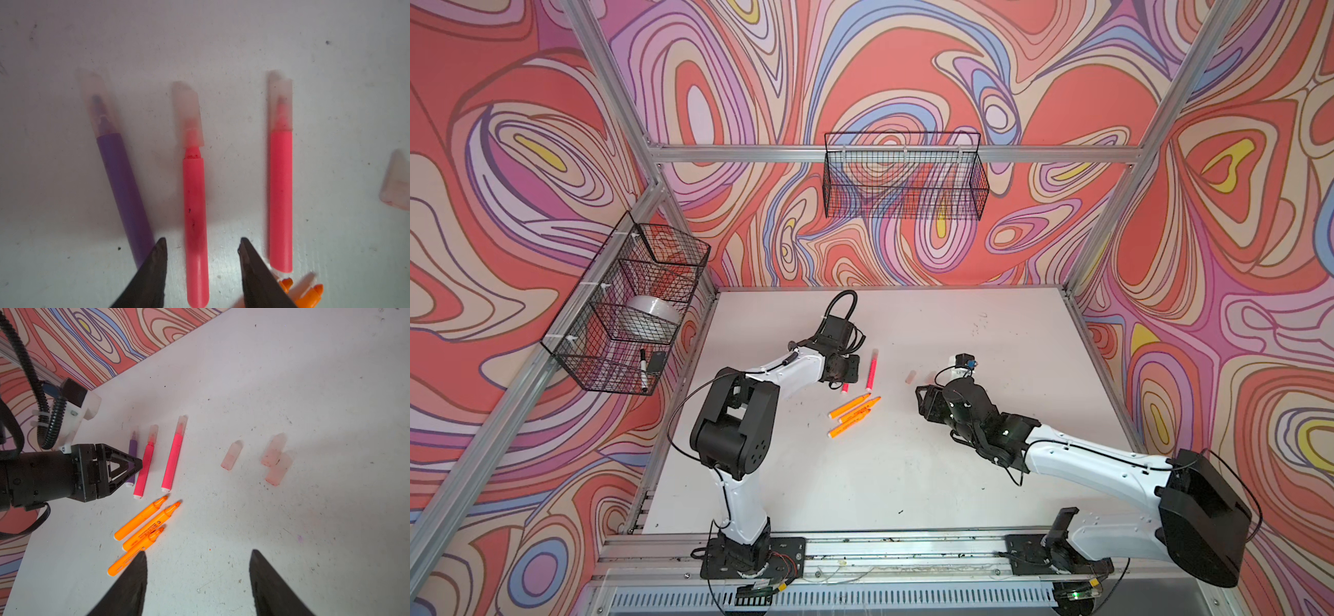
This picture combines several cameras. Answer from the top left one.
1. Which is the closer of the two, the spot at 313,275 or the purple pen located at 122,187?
Looks like the purple pen located at 122,187.
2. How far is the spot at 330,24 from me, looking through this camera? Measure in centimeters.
I'd estimate 14.0 cm.
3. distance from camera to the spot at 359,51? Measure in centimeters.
About 14.4 cm.
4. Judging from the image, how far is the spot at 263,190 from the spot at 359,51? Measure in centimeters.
The distance is about 13.6 cm.
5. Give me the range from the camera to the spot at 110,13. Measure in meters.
Estimated at 0.120 m.
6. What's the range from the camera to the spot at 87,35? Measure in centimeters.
Around 11.9 cm.
